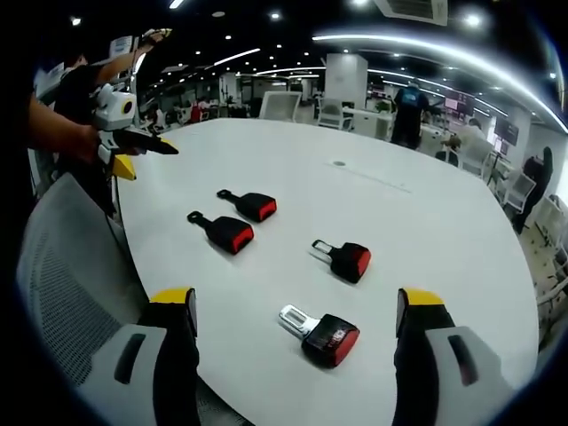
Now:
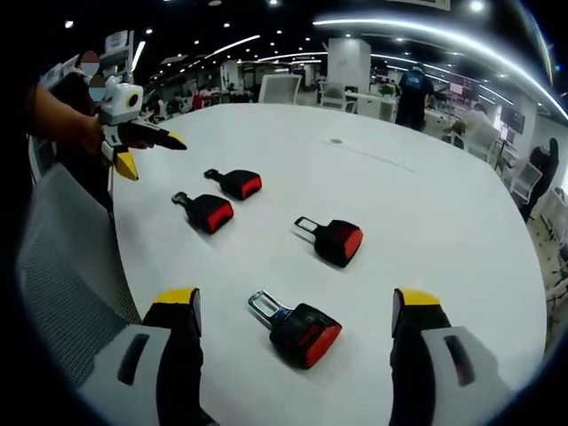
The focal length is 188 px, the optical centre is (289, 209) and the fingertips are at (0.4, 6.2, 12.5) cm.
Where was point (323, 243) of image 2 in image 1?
[338, 263]
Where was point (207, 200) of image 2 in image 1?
[227, 222]
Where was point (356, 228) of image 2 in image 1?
[365, 250]
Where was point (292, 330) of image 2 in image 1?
[319, 336]
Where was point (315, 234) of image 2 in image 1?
[331, 255]
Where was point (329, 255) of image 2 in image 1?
[344, 273]
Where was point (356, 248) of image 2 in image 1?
[365, 267]
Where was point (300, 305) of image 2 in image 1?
[325, 316]
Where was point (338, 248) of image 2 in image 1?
[351, 268]
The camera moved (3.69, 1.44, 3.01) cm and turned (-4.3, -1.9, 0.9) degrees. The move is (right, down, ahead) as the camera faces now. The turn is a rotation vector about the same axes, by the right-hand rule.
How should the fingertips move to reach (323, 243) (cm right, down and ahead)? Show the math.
In image 1: (338, 263)
Lens distortion: too large to triangulate
Depth ≈ 21.2 cm
Right of the camera ≈ 3.9 cm
Down from the camera ≈ 4.0 cm
Offset = (right, down, depth) - fingertips = (3.9, 4.0, 21.2) - (0.4, 6.2, 12.5) = (3.5, -2.2, 8.7) cm
Between the fingers? no
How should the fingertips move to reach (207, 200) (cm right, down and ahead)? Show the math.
In image 1: (227, 222)
Lens distortion: too large to triangulate
Depth ≈ 27.4 cm
Right of the camera ≈ -12.9 cm
Down from the camera ≈ -1.4 cm
Offset = (right, down, depth) - fingertips = (-12.9, -1.4, 27.4) - (0.4, 6.2, 12.5) = (-13.3, -7.6, 14.9) cm
Between the fingers? no
